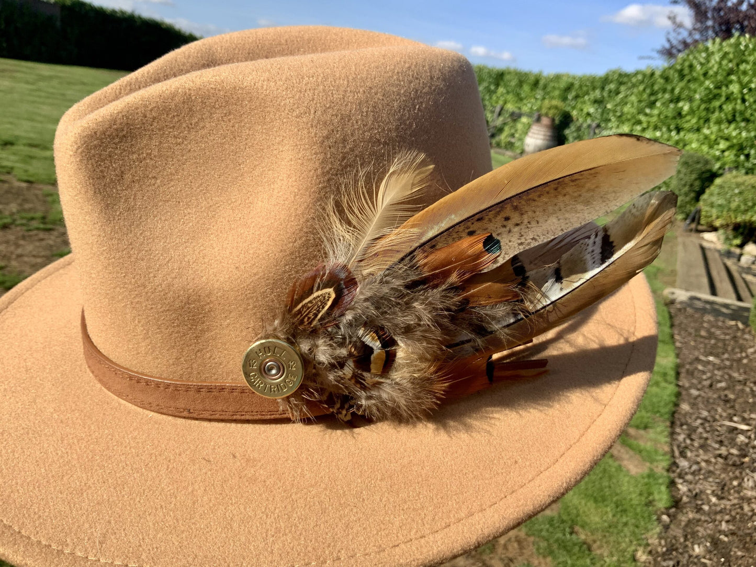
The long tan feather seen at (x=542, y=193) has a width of 31 mm.
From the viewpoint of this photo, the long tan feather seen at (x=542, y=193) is 240 mm away.
